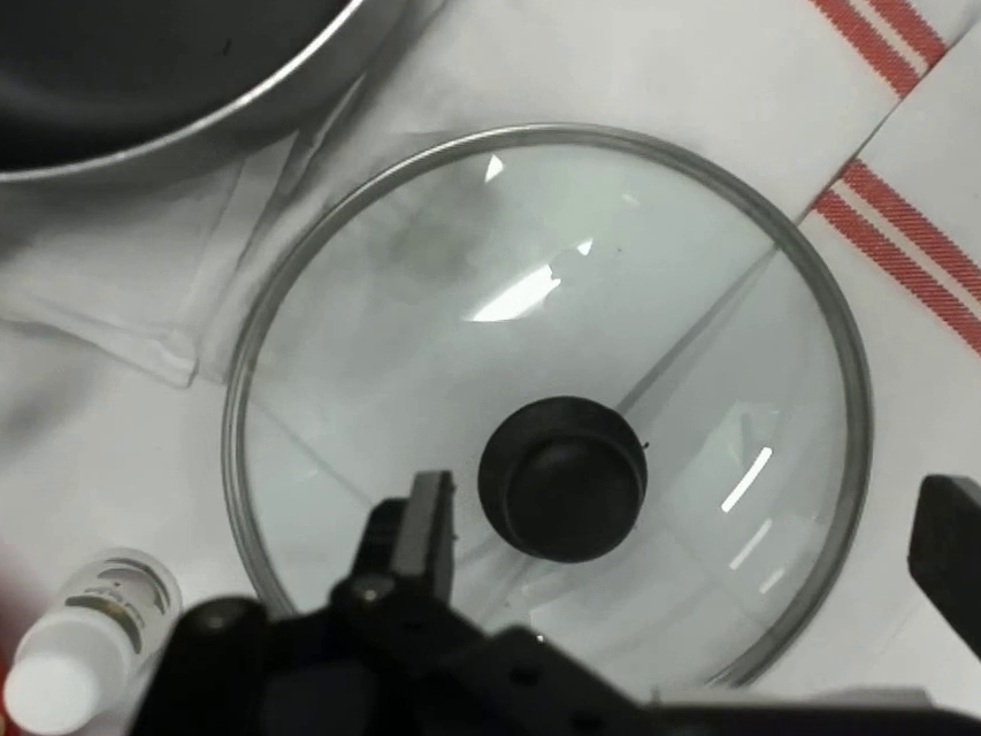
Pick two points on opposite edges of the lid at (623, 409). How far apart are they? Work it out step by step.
True span ≈ 24.8 cm
Edges: (247, 325), (868, 465)
Apparent span = √((868 - 247)² + (465 - 325)²) = 637 px
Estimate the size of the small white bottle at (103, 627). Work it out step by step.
True span ≈ 7.6 cm
Edges: (20, 727), (158, 562)
Apparent span = √((158 - 20)² + (727 - 562)²) = 215 px
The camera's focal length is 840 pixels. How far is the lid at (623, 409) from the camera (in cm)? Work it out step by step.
Distance from the camera = focal length · true span / apparent span = 840 · 24.8 / 637 = 32.7 cm
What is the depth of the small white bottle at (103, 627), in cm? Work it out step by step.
Distance from the camera = focal length · true span / apparent span = 840 · 7.6 / 215 = 29.7 cm
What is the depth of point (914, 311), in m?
0.332
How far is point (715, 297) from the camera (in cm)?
32.4
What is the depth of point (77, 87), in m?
0.289
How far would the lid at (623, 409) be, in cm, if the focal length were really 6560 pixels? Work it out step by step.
Distance from the camera = focal length · true span / apparent span = 6560 · 24.8 / 637 = 255.4 cm
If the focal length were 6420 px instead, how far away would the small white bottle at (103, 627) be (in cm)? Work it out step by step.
Distance from the camera = focal length · true span / apparent span = 6420 · 7.6 / 215 = 226.9 cm
